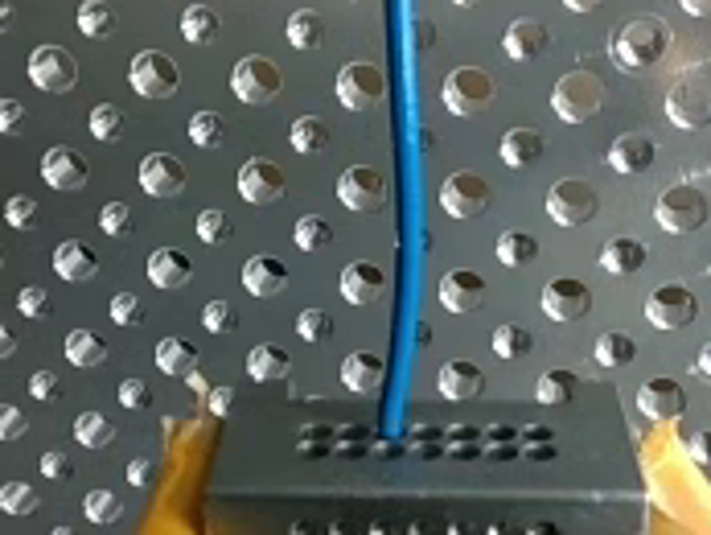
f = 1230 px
What distance is the connector seen at (425, 471) from the camera at?
I'd say 0.114m.
Point (219, 364) from the connector seen at (425, 471), distance?
Close to 0.149m.
camera to point (380, 179) distance pls
Roughly 0.240m from the viewpoint.
How far does the camera sit from point (145, 430)?
Close to 0.270m.
